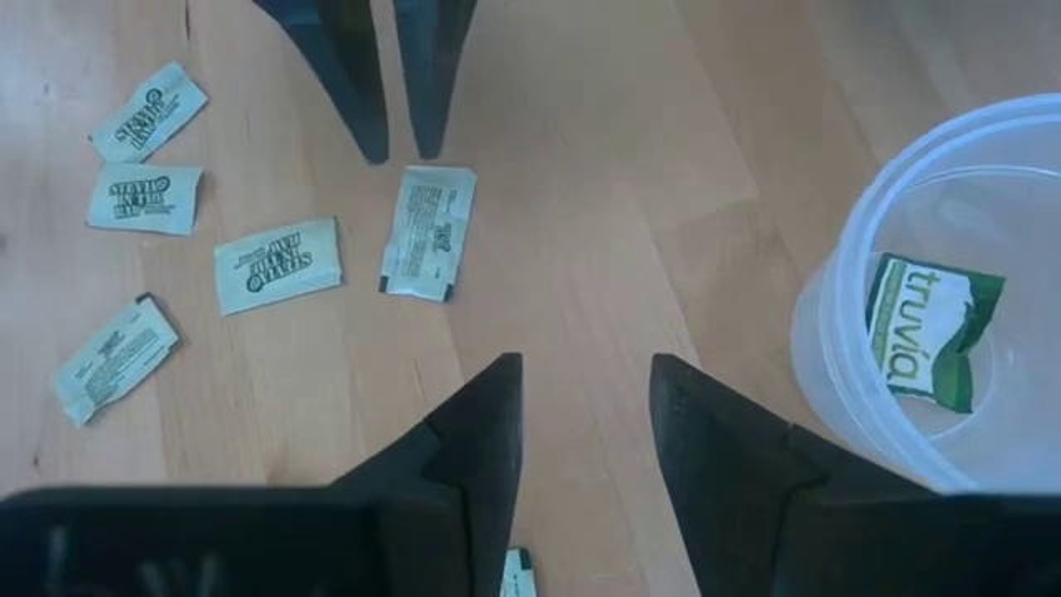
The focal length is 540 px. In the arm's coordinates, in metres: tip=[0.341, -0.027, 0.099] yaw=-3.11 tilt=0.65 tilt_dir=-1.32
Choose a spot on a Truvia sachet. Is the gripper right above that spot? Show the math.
Truvia sachet: at (929, 332)
Spot straight below the gripper: (599, 417)
Offset right in the picture ≈ 0.121 m
Offset up in the picture ≈ 0.029 m
Picture right, in the arm's axes = (cos(yaw), sin(yaw)) = (cos(-3.11), sin(-3.11)) = (-1.000, -0.032)
Picture up, in the arm's axes = (-sin(yaw), cos(yaw)) = (0.032, -1.000)
Move = offset right * picture right + offset up * picture up = 0.121 * (-1.000, -0.032) + 0.029 * (0.032, -1.000) = (-0.120, -0.033) m
Target = tip + move = (0.341, -0.027) + (-0.120, -0.033) = (0.221, -0.060) m
Length of the move = sqrt((-0.120)^2 + (-0.033)^2) = 0.124 m
Lined up (within 0.02 m)? 0.124 >= 0.02, so no
